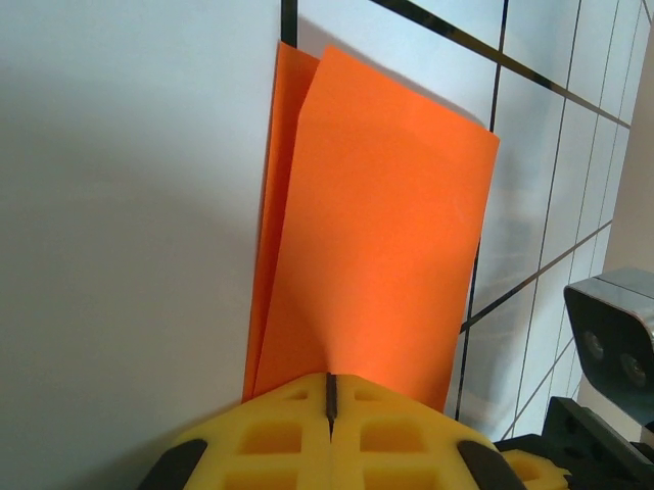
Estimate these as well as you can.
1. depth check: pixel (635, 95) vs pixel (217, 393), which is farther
pixel (635, 95)
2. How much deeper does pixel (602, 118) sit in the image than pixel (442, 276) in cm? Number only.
16.5
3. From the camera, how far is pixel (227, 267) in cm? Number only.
7.1
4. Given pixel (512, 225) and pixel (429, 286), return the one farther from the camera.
pixel (512, 225)
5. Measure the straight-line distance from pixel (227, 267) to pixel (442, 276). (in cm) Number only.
8.8
